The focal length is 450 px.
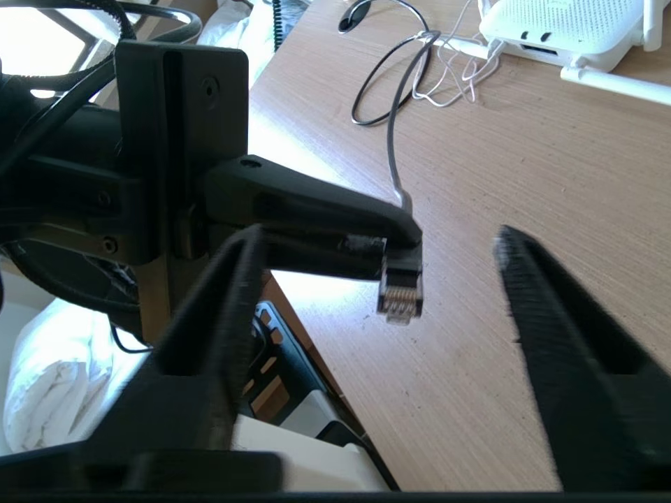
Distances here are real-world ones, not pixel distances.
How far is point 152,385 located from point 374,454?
0.44m

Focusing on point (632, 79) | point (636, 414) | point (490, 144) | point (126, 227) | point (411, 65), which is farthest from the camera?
point (411, 65)

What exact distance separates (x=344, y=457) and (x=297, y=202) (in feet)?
1.17

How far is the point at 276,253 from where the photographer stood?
0.15 meters

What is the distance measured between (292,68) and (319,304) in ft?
2.16

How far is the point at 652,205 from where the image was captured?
0.37 metres

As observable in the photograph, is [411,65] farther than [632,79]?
Yes

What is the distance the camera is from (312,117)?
0.87m

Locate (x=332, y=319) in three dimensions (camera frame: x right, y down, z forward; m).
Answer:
(-0.003, 0.089, 0.594)

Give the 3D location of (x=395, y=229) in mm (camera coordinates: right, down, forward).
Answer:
(19, -7, 139)

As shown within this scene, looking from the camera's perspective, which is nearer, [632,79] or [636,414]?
[636,414]

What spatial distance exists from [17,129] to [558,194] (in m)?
0.43

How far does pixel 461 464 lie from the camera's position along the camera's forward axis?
38.9cm

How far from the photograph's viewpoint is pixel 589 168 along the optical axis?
41.9 cm

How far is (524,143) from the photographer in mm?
485

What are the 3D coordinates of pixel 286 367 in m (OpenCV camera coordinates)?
(-0.067, 0.160, 0.628)

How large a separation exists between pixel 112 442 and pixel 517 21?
1.959 ft

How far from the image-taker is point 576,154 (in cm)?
43.4

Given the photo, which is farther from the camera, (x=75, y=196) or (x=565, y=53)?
(x=565, y=53)

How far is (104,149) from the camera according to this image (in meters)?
0.15

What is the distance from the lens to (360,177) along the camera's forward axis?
2.239 ft

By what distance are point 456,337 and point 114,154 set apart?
1.230 feet

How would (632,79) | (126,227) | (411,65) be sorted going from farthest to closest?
(411,65) > (632,79) > (126,227)
